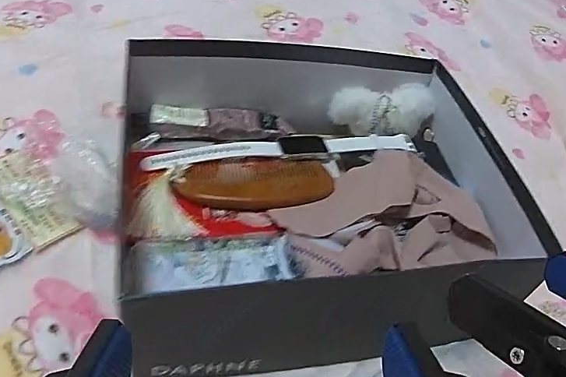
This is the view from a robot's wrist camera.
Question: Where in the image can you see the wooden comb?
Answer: (256, 185)

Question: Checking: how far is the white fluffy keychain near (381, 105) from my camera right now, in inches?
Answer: 16.8 inches.

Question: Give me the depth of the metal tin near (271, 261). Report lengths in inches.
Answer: This photo doesn't show any metal tin.

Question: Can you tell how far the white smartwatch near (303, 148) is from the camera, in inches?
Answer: 15.7 inches.

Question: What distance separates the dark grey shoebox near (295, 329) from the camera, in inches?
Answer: 11.0 inches.

